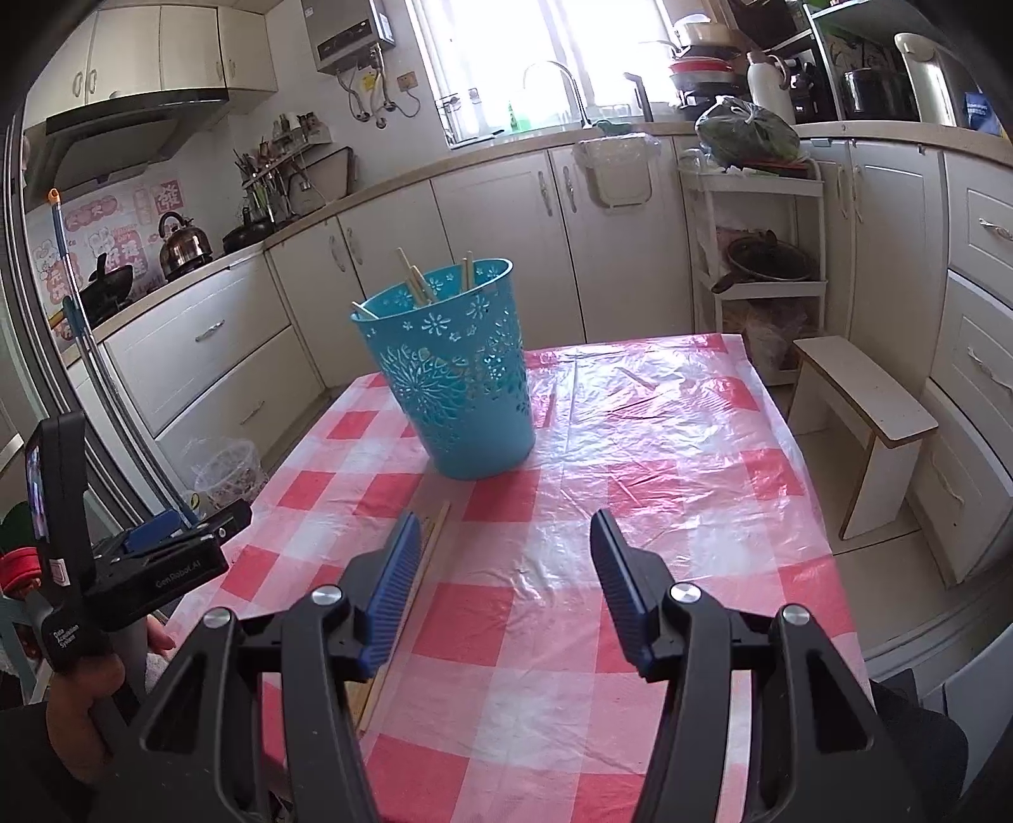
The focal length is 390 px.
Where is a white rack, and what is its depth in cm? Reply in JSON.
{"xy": [712, 187], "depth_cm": 68.4}
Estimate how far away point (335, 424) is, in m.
0.46
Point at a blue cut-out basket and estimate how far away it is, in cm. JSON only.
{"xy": [451, 358], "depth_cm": 25.7}
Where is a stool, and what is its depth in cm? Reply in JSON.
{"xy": [839, 381], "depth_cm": 53.7}
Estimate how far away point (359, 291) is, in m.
1.28
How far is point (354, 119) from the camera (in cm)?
129.5
